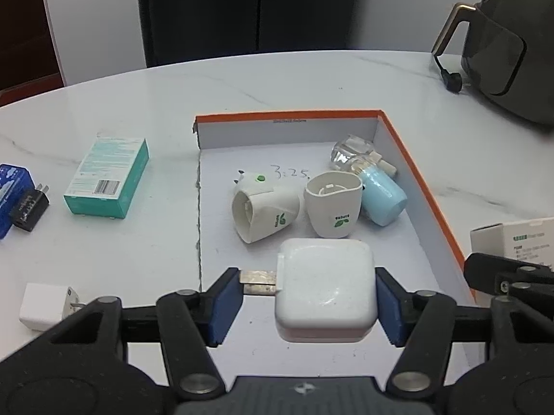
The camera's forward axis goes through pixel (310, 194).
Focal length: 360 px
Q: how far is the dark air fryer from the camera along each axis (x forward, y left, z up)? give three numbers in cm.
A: (45.7, -37.6, 26.9)
